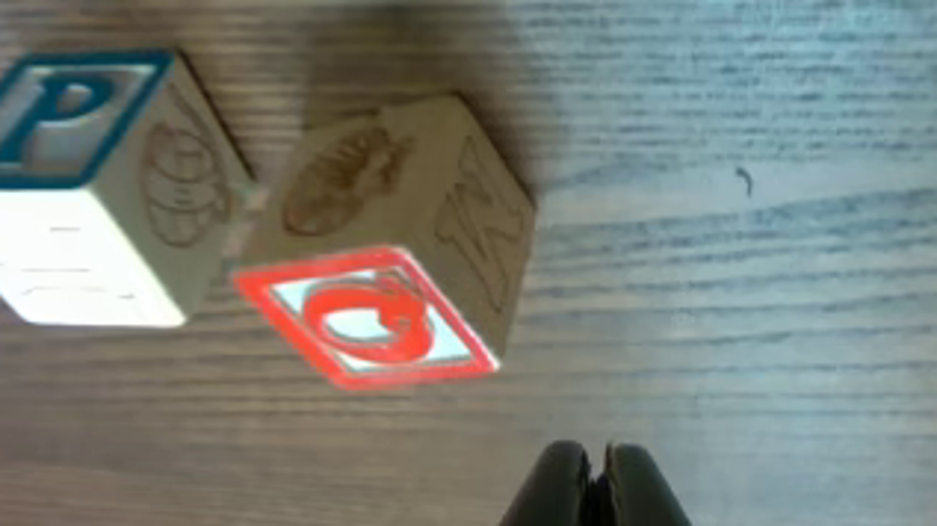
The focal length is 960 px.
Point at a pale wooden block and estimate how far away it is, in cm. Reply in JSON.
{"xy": [394, 234], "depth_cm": 12.5}
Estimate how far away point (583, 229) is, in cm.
16.2
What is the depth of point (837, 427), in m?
0.195
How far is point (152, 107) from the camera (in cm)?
13.8
